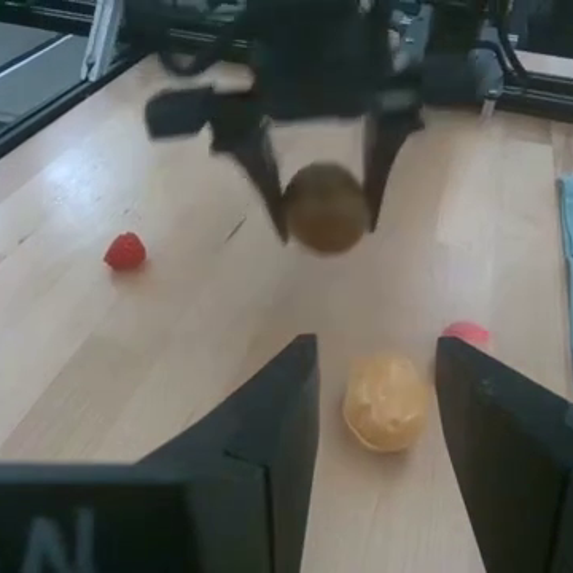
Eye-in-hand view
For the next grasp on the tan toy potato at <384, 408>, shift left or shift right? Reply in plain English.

To center on the tan toy potato at <384, 408>, the arm must translate right.

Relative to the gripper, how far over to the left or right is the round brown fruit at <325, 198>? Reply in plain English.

The horizontal offset in the image from the tool tip to the round brown fruit at <325, 198> is 0.8 cm left.

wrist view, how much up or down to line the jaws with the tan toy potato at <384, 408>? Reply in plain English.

The TCP, moving up or down in the tool frame to center on the tan toy potato at <384, 408>, needs to go 9.0 cm down.

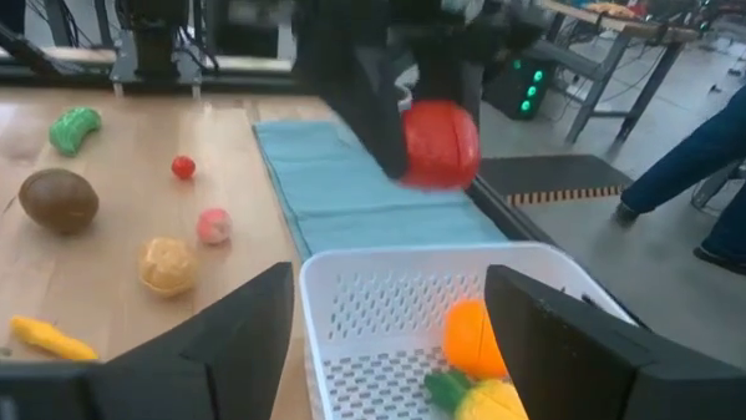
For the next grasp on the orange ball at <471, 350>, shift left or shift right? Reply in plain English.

To center on the orange ball at <471, 350>, the arm must translate right.

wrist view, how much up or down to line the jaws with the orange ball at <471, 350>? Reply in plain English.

The TCP, moving up or down in the tool frame to center on the orange ball at <471, 350>, needs to go 12.1 cm down.

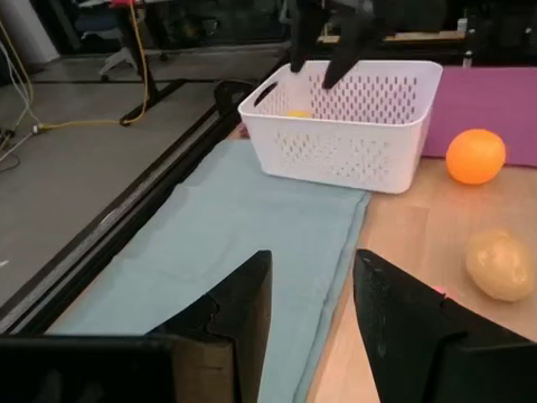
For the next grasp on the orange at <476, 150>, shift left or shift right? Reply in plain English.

To center on the orange at <476, 150>, the arm must translate right.

